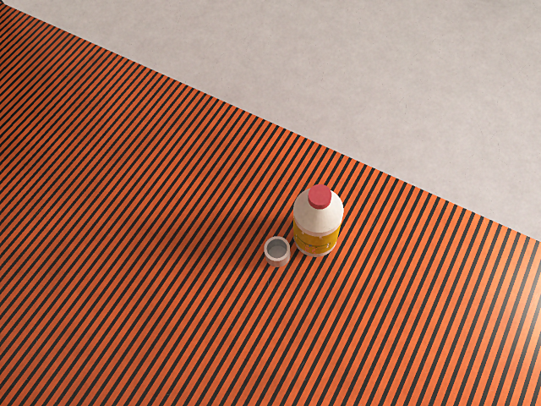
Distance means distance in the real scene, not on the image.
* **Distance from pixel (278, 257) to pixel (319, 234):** 111 mm
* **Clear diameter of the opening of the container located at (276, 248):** 31 mm
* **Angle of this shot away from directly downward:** 26°
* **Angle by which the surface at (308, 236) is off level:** 90°
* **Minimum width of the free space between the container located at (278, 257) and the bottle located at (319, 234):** 13 mm
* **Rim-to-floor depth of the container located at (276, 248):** 29 mm
